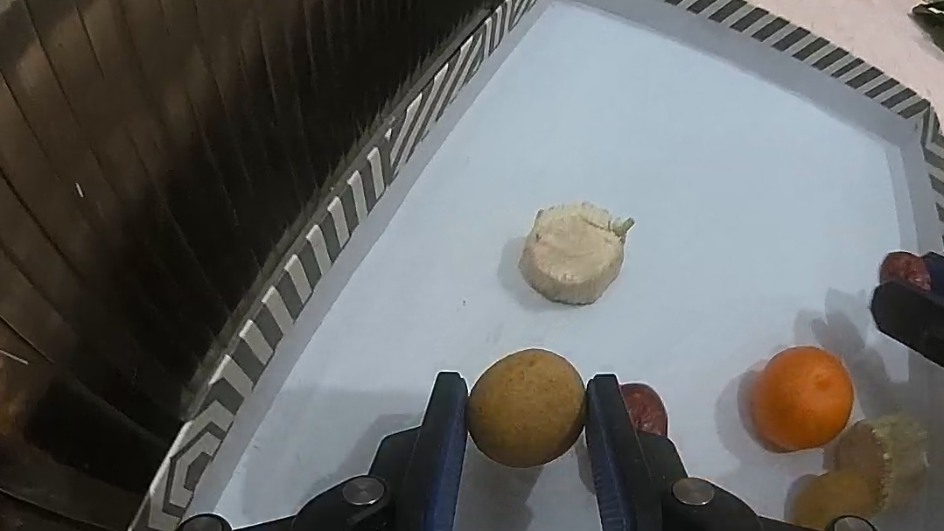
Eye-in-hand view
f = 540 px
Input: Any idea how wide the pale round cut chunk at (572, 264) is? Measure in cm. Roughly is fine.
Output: 3 centimetres wide.
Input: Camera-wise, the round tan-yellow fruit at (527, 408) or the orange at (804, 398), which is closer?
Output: I'd say the round tan-yellow fruit.
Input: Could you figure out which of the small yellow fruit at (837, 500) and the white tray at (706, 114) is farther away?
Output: The white tray, it's more distant.
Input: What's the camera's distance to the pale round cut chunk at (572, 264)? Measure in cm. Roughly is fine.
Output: The pale round cut chunk at (572, 264) sits about 16 centimetres away.
